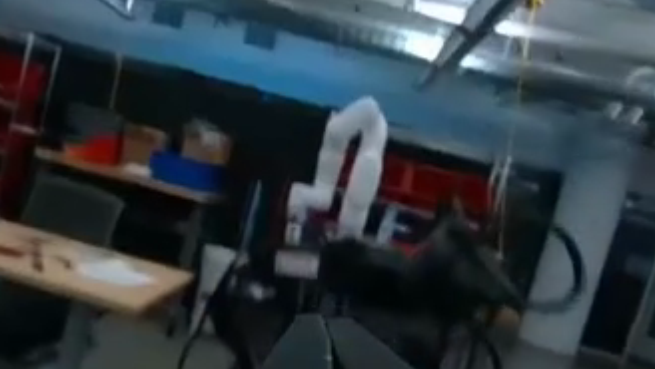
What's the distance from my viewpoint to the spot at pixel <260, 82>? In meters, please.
approx. 4.99 metres
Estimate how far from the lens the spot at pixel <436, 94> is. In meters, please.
approx. 5.11 metres
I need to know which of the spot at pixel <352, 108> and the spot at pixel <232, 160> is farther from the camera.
the spot at pixel <232, 160>
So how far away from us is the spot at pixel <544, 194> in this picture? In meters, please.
approx. 5.12 metres
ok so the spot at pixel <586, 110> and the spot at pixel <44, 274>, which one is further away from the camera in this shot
the spot at pixel <586, 110>
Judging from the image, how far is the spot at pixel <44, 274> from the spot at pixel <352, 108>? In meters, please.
approx. 1.26 metres
